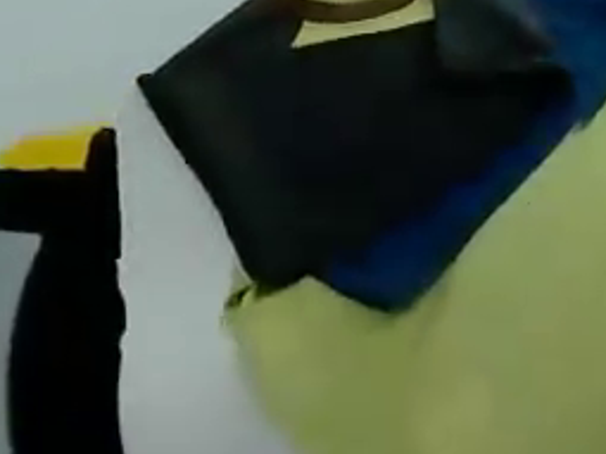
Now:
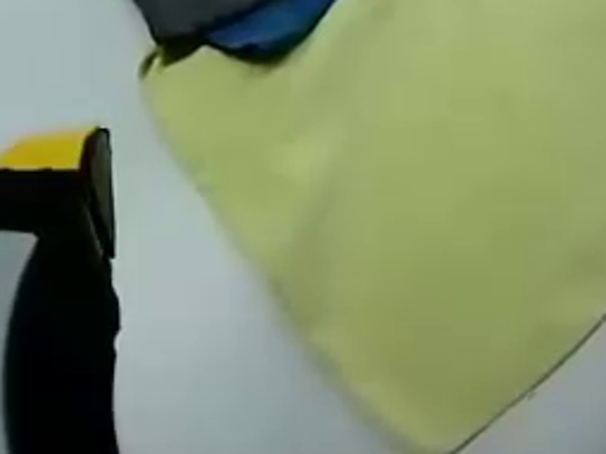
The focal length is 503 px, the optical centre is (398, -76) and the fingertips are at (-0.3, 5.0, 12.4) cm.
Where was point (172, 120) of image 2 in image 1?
[272, 376]
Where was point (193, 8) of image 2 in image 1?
[289, 232]
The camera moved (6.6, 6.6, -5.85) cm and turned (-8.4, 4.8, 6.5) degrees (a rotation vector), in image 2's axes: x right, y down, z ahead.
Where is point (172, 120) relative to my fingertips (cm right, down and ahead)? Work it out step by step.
Same point in image 1: (272, 376)
Lens distortion: too large to triangulate
Depth ~ 21.2 cm
Right of the camera ~ -10.9 cm
Down from the camera ~ 9.4 cm
From the fingertips = (right, down, depth) - fingertips = (-10.9, 9.4, 21.2) - (-0.3, 5.0, 12.4) = (-10.6, 4.4, 8.8) cm
Between the fingers? no
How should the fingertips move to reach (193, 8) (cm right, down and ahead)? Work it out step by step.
Same point in image 1: (289, 232)
Lens distortion: too large to triangulate
Depth ~ 26.5 cm
Right of the camera ~ -11.6 cm
Down from the camera ~ 4.7 cm
From the fingertips = (right, down, depth) - fingertips = (-11.6, 4.7, 26.5) - (-0.3, 5.0, 12.4) = (-11.3, -0.3, 14.1) cm
Between the fingers? no
